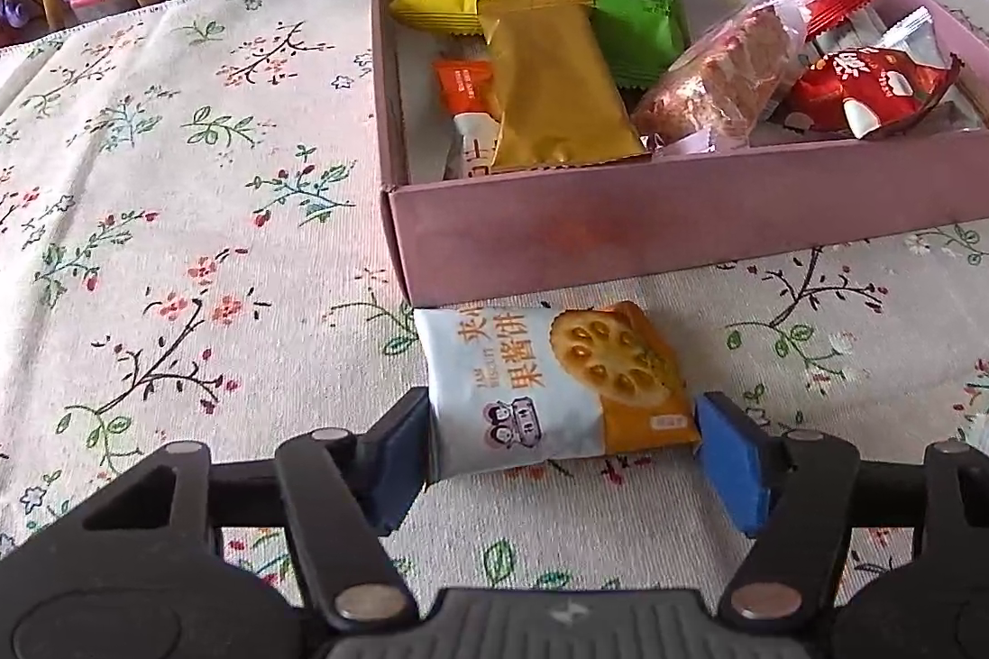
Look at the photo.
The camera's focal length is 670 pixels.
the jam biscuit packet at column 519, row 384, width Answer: Roughly 3.4 centimetres.
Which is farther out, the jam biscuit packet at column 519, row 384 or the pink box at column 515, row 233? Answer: The pink box.
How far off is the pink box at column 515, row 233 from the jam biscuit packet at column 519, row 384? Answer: Roughly 4.9 centimetres.
